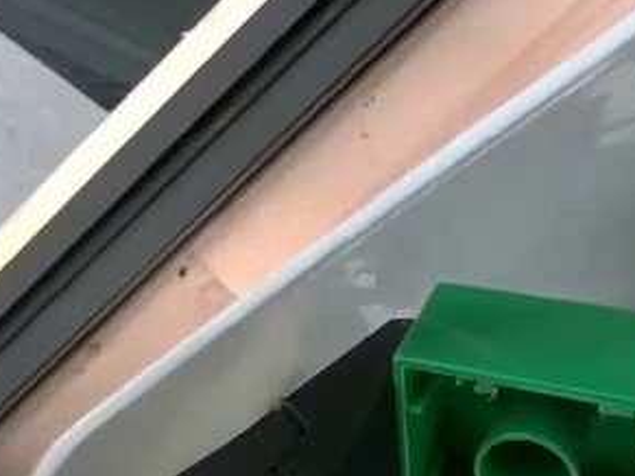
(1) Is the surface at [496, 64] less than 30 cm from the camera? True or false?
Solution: true
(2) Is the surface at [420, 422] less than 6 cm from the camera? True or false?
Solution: false
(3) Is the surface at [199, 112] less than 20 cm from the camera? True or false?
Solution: true
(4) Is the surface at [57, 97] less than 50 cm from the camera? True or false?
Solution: false
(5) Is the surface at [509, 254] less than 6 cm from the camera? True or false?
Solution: false
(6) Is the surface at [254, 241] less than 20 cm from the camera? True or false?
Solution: true
